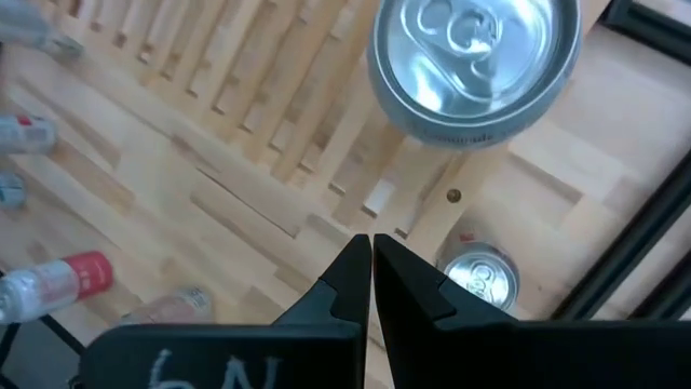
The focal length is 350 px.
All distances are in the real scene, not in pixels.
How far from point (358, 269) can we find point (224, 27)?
0.239 meters

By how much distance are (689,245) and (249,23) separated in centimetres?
42.8

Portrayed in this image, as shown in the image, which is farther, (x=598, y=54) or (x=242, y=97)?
(x=598, y=54)

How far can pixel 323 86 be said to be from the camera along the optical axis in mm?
236

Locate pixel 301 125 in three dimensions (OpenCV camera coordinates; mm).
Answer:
(-29, -46, 244)

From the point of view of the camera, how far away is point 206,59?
0.259m

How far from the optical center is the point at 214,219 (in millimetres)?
467

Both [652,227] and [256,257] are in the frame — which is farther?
[256,257]

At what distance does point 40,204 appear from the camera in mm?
555

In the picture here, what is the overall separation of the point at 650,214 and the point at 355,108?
0.298 metres

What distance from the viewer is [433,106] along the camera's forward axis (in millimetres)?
106

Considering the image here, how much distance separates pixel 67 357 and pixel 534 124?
760mm

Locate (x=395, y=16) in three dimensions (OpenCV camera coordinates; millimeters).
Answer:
(16, -52, 104)

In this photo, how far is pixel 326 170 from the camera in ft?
0.794

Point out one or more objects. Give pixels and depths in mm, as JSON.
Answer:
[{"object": "can", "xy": [482, 275], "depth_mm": 259}]

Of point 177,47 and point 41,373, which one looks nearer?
point 177,47

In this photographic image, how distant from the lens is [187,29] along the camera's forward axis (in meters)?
0.260

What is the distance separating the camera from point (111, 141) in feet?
1.649
